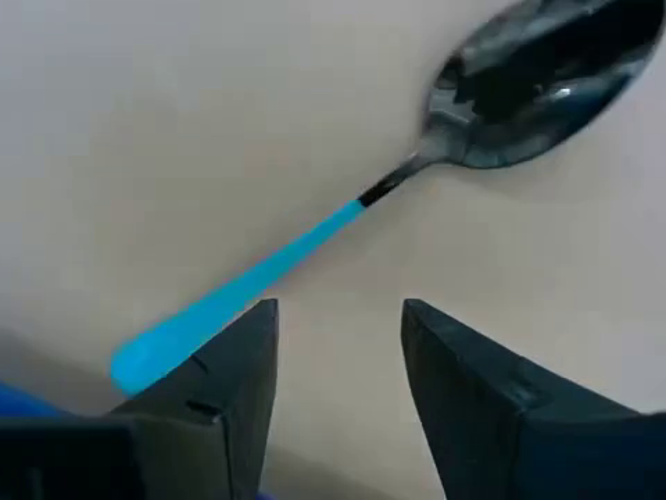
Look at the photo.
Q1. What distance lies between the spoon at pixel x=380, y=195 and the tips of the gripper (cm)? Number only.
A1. 6.3

